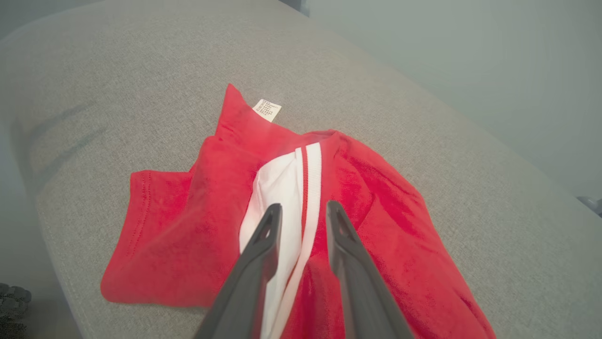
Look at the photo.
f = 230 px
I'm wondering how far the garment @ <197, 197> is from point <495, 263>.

The real-world distance between point <495, 263> and the garment @ <197, 197> is approximately 10.1 in.

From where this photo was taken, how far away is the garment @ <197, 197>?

The garment @ <197, 197> sits 6.2 in from the camera.

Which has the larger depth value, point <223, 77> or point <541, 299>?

Out of point <223, 77> and point <541, 299>, the one further from the camera is point <223, 77>.

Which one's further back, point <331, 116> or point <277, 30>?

In terms of distance to the camera, between point <331, 116> and point <277, 30> the larger belongs to point <277, 30>.

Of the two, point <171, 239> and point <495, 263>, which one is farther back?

Of point <171, 239> and point <495, 263>, the one farther from the camera is point <495, 263>.

